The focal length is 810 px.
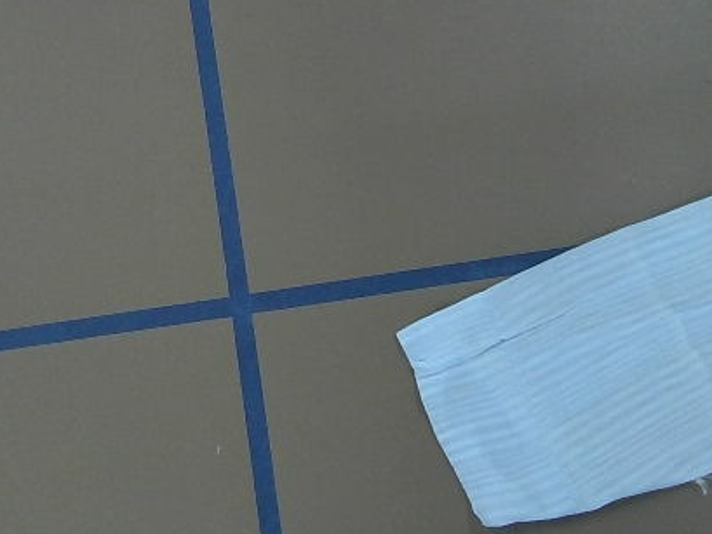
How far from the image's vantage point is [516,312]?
1.326 ft

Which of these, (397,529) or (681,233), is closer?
(397,529)

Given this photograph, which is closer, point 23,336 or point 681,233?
point 23,336

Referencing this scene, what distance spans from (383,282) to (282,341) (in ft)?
0.189

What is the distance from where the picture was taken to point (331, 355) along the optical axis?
1.302 ft

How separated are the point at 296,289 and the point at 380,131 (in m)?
0.091

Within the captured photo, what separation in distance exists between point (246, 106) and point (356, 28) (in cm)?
7.1

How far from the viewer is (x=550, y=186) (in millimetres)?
415

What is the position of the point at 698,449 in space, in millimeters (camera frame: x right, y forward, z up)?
(162, 403, -86)

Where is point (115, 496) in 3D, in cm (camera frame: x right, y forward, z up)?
(-11.3, 38.1, -10.8)

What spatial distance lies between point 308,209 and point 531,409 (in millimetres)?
144

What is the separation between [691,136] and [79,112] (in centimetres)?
31.3

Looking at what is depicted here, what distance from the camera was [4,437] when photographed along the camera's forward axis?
38.1 centimetres

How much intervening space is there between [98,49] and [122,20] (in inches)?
0.80

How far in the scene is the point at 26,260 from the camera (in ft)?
1.284

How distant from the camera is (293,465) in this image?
1.277ft

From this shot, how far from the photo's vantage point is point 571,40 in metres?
0.425

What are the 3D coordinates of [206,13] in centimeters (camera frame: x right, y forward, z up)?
(-7.8, 41.3, 13.3)

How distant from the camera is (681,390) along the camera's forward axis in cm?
40.5

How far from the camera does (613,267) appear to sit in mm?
410
